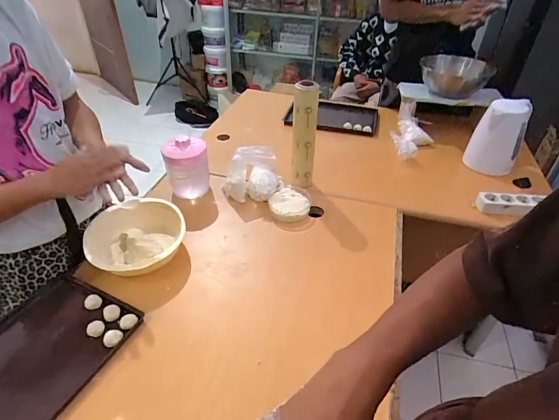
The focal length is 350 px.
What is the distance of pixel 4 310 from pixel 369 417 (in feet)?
2.76

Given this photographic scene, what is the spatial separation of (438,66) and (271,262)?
0.99 m

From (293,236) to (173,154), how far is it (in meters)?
0.39

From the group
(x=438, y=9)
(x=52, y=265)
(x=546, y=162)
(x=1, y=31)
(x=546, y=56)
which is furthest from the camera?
(x=546, y=162)

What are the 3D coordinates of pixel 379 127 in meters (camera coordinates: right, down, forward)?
(0.403, -0.332, 1.412)

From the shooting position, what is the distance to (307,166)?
112.9cm

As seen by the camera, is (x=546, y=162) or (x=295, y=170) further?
(x=546, y=162)

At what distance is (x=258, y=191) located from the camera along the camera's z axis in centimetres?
100.9

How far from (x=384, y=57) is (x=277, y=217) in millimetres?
2131

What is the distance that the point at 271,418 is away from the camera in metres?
0.33

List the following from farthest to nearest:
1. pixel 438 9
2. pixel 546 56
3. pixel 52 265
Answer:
pixel 546 56, pixel 438 9, pixel 52 265

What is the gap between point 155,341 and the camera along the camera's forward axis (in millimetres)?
716

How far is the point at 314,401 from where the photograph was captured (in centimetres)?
31.3

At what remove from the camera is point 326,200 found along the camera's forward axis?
1.03 m

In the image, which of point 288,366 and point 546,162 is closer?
point 288,366

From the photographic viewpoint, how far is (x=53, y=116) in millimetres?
775

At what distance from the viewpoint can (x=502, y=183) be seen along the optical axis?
1.25 metres

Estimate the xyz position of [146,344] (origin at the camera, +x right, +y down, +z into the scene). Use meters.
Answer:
(-0.260, 0.262, 0.706)

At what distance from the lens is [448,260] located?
1.398 ft

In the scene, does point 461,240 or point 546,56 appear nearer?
point 461,240

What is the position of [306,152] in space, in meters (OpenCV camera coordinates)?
(0.082, -0.173, 1.057)

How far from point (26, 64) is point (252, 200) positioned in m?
0.60

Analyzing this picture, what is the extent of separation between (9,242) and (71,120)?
30.7 centimetres
